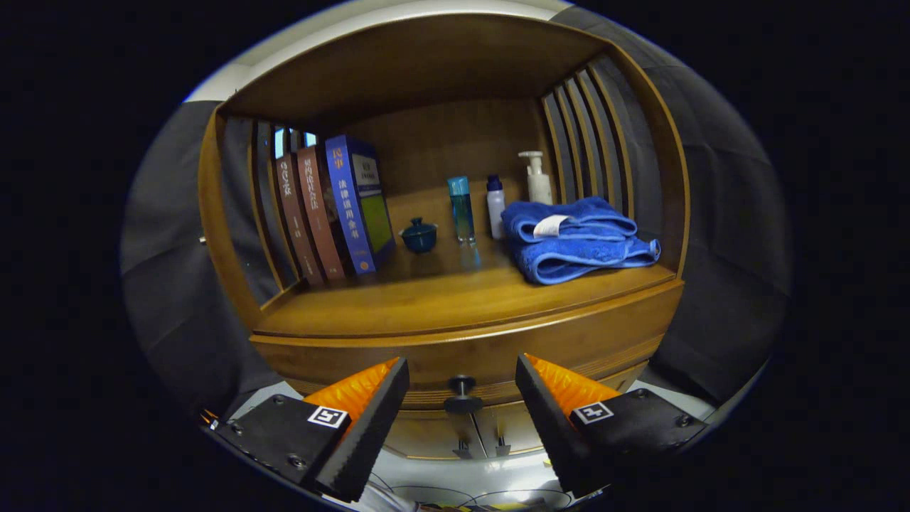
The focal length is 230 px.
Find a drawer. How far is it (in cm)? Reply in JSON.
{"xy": [498, 348], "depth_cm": 18.2}
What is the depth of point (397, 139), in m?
0.452
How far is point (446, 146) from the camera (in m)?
0.466
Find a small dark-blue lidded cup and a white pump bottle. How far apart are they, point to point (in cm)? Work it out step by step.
Small dark-blue lidded cup: pixel (419, 235), depth: about 41.2 cm
White pump bottle: pixel (537, 179), depth: about 41.9 cm
Offset across the image: about 26.5 cm
Depth offset = 41.9 - 41.2 = 0.7 cm
Distance = sqrt(offset across the image^2 + depth offset^2) = sqrt(26.5^2 + 0.7^2) = 26.5 cm
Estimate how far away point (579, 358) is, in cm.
19.6
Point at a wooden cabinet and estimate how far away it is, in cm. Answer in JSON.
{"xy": [455, 334], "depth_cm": 18.3}
